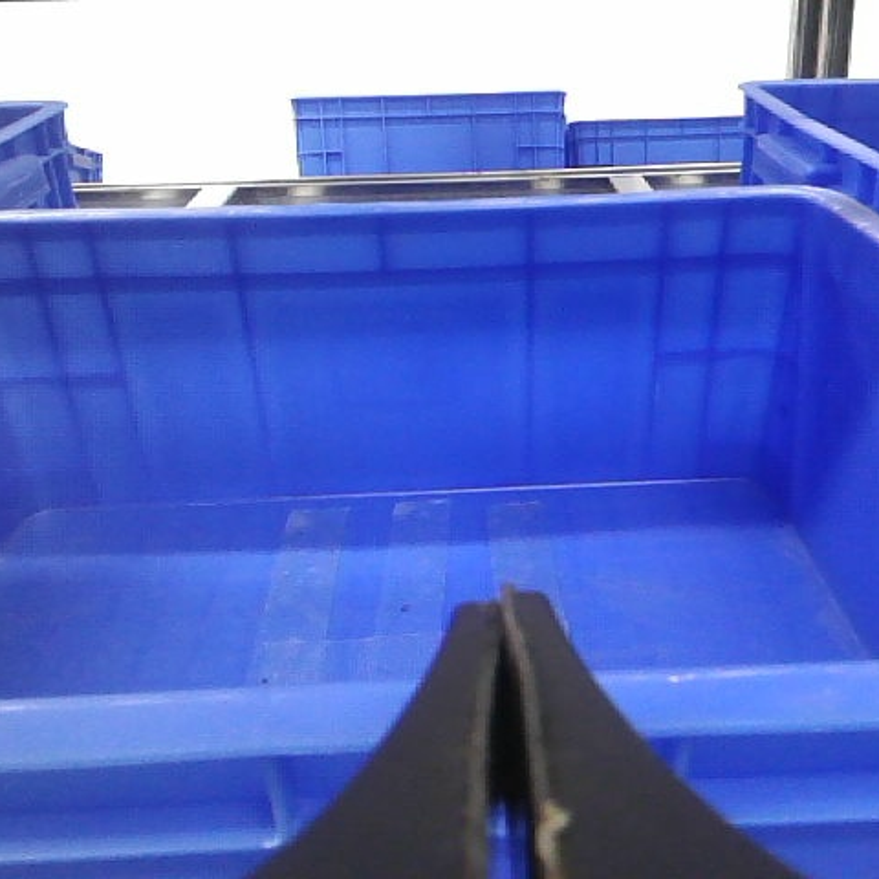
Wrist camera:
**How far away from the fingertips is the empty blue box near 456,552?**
~30.7 cm.

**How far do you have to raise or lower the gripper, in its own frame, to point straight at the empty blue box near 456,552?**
Down by 13.5 cm.

